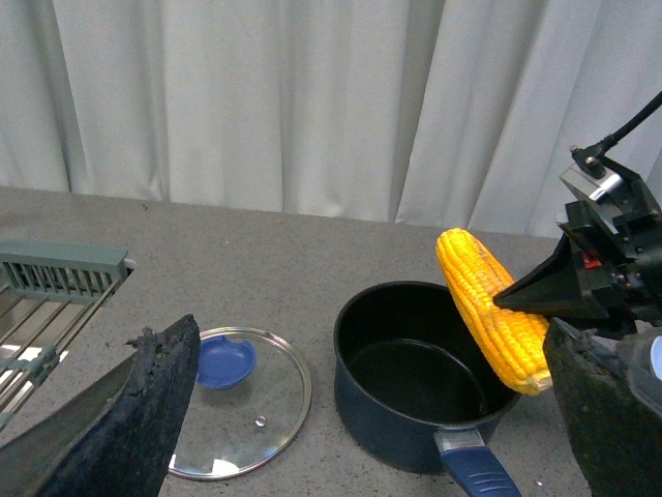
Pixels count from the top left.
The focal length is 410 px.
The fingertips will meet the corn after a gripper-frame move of 4.4 inches to the right, 4.7 inches down and 5.3 inches forward.
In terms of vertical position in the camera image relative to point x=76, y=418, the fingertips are further up.
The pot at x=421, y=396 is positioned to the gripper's right.
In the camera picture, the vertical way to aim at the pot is down.
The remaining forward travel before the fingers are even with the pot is 8.2 inches.
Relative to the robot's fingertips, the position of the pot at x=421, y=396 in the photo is lower.
